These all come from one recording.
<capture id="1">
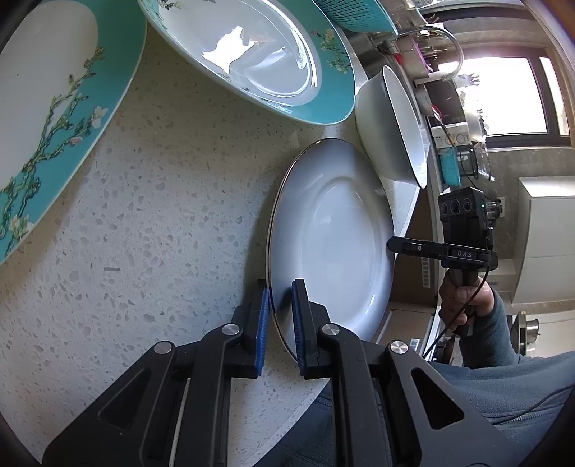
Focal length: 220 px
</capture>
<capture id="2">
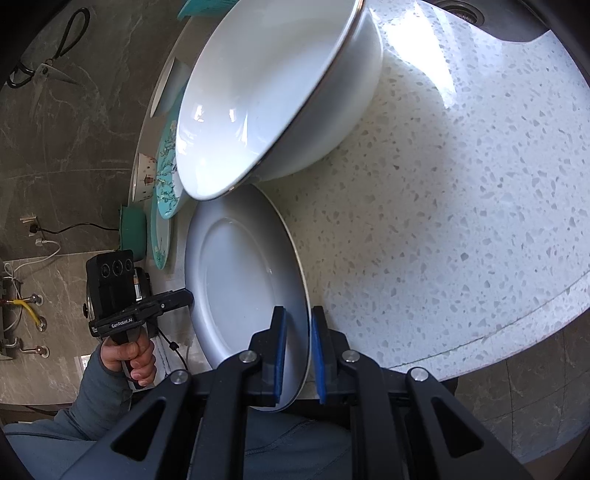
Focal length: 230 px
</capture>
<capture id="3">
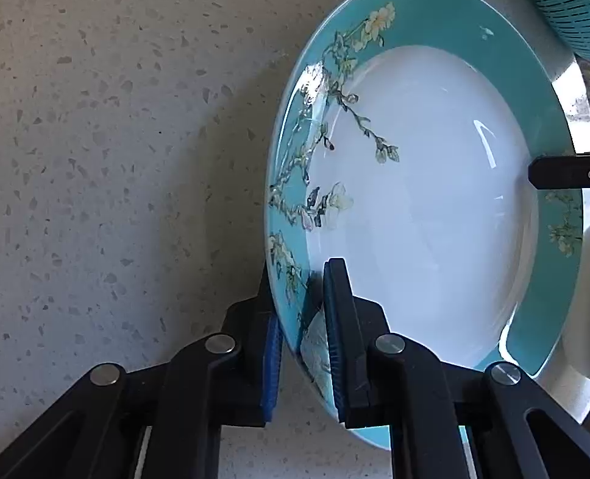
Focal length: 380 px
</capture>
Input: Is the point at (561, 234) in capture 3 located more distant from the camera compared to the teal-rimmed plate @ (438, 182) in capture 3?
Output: Yes.
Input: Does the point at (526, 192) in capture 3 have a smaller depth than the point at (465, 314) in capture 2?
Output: No.
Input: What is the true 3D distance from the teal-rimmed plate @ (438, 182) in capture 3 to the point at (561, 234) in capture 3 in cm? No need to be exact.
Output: 9 cm.
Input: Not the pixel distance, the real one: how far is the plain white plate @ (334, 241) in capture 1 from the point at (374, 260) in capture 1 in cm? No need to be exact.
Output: 8 cm.
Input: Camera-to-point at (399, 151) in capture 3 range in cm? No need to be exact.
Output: 13 cm.
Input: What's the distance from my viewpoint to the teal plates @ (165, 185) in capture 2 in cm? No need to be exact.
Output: 30 cm.
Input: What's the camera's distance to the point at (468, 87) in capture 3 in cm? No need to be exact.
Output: 15 cm.
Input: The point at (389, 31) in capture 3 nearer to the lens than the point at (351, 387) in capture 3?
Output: No.
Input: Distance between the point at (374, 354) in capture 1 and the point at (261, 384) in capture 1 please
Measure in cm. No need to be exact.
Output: 9 cm.
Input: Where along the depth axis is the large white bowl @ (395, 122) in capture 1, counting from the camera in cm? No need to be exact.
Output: 16 cm.
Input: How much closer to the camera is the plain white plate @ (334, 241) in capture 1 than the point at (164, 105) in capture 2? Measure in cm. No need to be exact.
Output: 7 cm.
